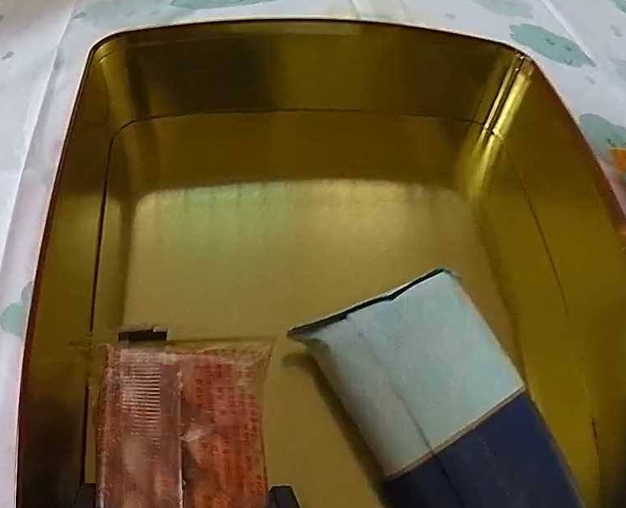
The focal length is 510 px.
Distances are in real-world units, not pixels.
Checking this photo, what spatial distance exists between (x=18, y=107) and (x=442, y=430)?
232mm

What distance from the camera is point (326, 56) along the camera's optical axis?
196 mm

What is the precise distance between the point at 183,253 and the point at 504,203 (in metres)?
0.14

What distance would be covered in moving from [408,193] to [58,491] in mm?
165

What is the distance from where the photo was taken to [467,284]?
0.607 ft

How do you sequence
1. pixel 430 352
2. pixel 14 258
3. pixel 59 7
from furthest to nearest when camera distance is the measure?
pixel 59 7 > pixel 14 258 > pixel 430 352

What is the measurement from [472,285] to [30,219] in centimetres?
17.2

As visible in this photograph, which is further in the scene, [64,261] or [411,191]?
[411,191]

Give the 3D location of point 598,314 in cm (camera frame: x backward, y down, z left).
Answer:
(-16.2, 1.5, -10.4)

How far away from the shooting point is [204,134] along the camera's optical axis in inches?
8.22

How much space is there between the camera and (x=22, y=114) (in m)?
0.21

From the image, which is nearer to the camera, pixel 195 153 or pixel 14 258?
pixel 14 258

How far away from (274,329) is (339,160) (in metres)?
0.08

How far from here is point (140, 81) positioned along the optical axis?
0.617 feet

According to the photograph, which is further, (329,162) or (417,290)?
(329,162)

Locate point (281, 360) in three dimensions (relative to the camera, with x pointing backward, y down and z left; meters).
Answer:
(-0.159, 0.034, 0.010)

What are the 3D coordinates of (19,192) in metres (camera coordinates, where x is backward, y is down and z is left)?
(-0.186, -0.031, 0.119)

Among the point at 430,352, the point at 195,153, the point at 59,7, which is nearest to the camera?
the point at 430,352

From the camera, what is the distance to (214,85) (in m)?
0.20

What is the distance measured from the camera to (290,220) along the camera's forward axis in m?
0.19

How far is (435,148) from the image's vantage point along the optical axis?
22.1 cm

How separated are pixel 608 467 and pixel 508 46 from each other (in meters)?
0.16

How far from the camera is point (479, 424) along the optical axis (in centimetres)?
13.8
